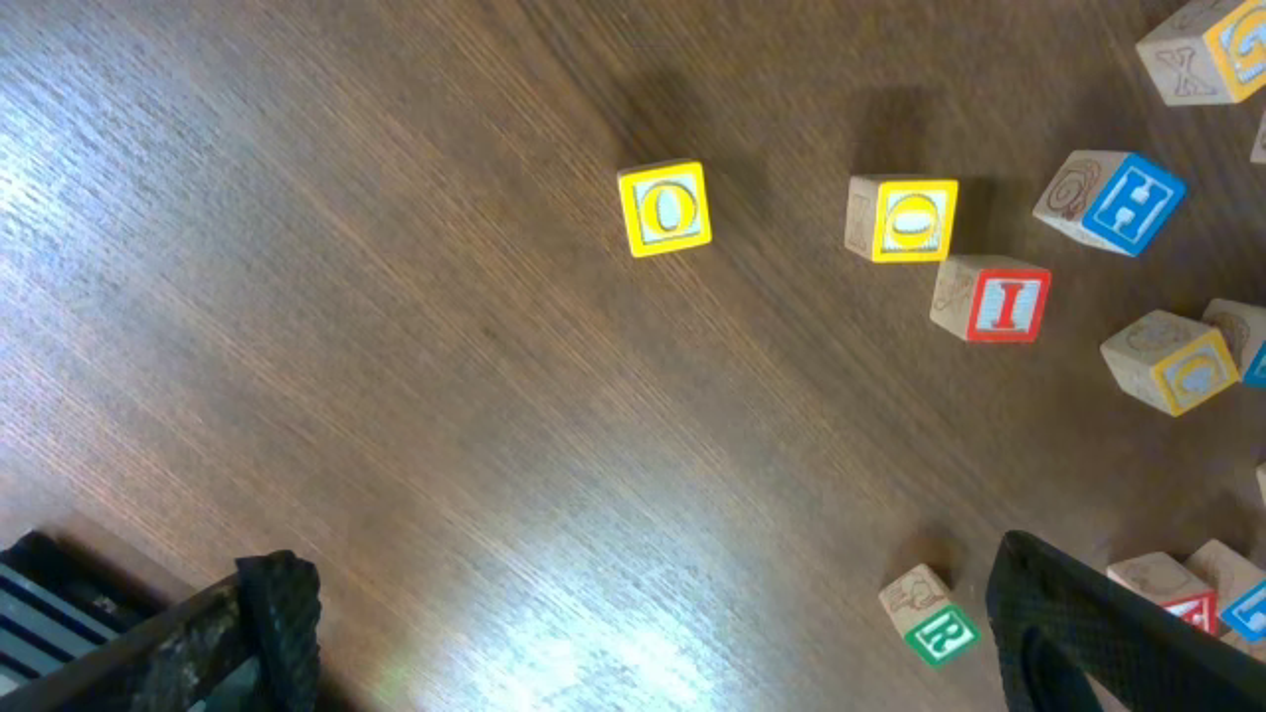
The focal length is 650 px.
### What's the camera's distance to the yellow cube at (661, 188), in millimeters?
The camera is 232 mm from the yellow cube at (661, 188).

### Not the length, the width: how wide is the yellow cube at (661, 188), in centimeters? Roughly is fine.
Around 3 cm across.

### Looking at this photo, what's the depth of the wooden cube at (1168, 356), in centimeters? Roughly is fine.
27 cm from the camera.

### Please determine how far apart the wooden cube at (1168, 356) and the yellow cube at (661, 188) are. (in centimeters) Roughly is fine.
About 22 cm.

